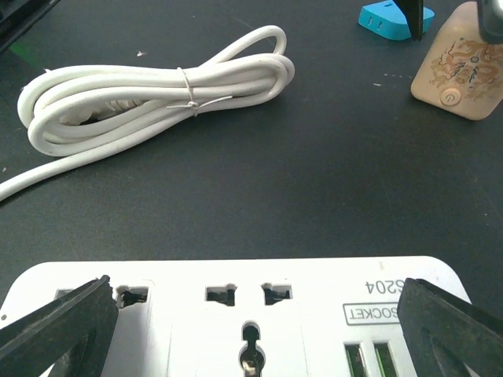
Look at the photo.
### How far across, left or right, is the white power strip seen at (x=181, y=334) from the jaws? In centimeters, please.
2.4 left

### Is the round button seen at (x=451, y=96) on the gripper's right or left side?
right

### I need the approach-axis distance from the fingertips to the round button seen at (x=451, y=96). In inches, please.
6.2

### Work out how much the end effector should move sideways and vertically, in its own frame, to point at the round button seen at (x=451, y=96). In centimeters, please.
14.0 right, 3.7 up

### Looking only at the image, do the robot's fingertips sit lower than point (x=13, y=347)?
no

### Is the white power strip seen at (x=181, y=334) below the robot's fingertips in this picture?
yes

